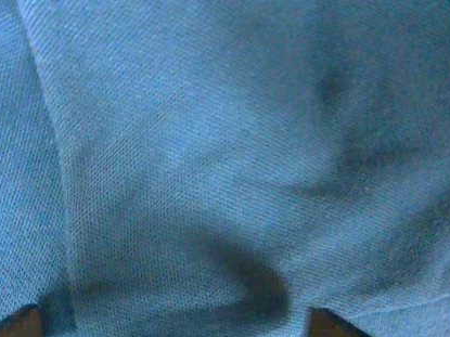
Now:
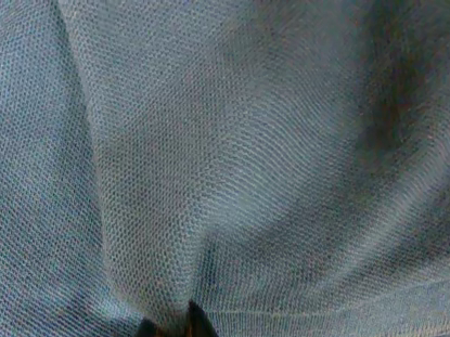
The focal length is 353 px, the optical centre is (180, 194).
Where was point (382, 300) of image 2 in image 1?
out of view
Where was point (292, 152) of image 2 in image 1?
[244, 201]
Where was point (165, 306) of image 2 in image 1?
moved
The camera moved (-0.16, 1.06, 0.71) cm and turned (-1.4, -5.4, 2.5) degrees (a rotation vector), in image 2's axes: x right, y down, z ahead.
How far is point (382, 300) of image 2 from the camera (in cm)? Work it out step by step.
Match in image 1: out of view, so can't triangulate
Estimated depth ≈ 10.6 cm
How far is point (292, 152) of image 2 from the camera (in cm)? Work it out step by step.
Match in image 1: (244, 201)
Lens distortion: small
With the camera's turn undone = (244, 201) rotated by (1.4, 5.4, -2.5) degrees = (279, 189)
Disparity in y = 189 - 152 = 37 px
Pixels from centre = 189 - 194 = -5 px
Depth = (focal length * move down - pixels from centre * move ahead) / disparity = (353 * 1.06 - (-5) * 0.71) / 37 = (374.18 - (-3.55)) / 37 = 377.73 / 37 = 10.2 cm
